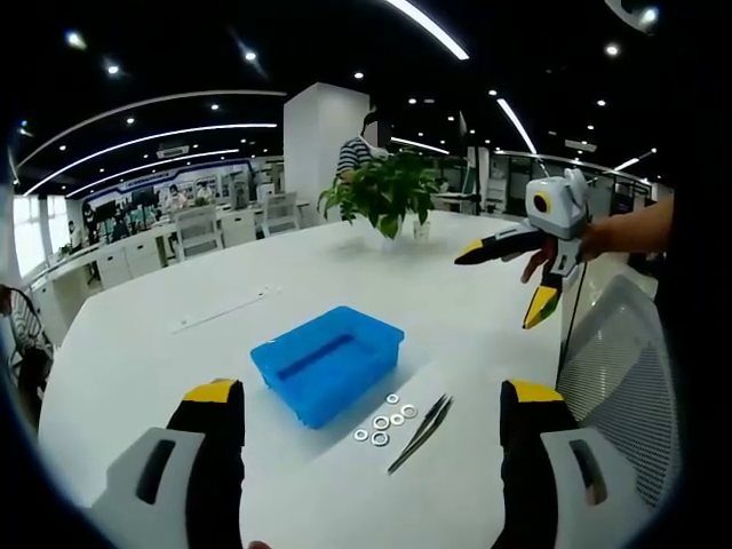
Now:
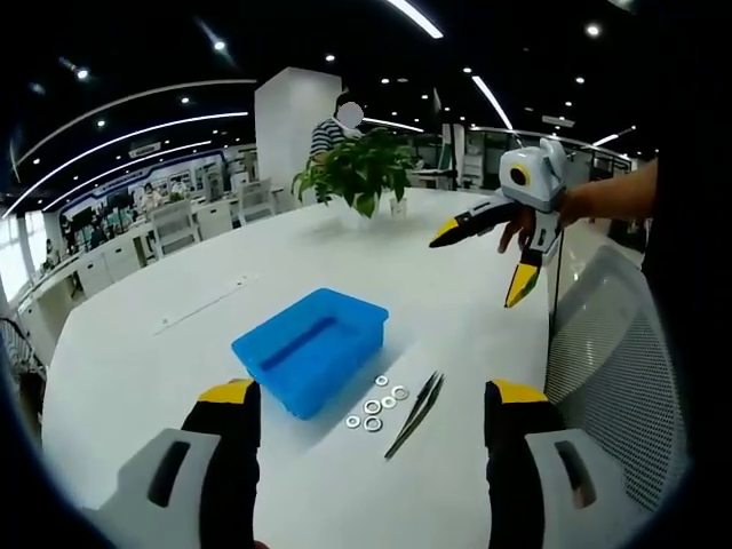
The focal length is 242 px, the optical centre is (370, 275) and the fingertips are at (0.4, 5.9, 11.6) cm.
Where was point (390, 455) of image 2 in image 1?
[393, 469]
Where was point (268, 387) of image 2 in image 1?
[282, 395]
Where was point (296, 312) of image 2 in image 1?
[315, 327]
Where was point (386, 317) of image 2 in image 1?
[401, 338]
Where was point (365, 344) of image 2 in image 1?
[380, 363]
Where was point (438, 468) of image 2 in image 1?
[440, 484]
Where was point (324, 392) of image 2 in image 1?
[336, 405]
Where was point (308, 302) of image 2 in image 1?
[327, 318]
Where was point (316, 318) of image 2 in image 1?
[334, 334]
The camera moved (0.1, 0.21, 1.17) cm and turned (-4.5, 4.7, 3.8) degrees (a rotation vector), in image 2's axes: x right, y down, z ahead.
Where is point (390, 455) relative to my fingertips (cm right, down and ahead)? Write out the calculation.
Same point in image 1: (393, 469)
Lens distortion: too large to triangulate
Depth ≈ 17.7 cm
Right of the camera ≈ 1.8 cm
Down from the camera ≈ 16.6 cm
From the fingertips = (right, down, depth) − fingertips = (1.8, 16.6, 17.7) − (0.4, 5.9, 11.6) = (1.4, 10.7, 6.1) cm
Between the fingers? no
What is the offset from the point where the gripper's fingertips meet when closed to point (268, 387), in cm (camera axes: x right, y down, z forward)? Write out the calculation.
Same point in image 1: (282, 395)
Lens distortion: too large to triangulate
Depth ≈ 19.9 cm
Right of the camera ≈ -9.8 cm
Down from the camera ≈ 10.7 cm
From the fingertips = (right, down, depth) − fingertips = (-9.8, 10.7, 19.9) − (0.4, 5.9, 11.6) = (-10.2, 4.8, 8.3) cm
Between the fingers? no
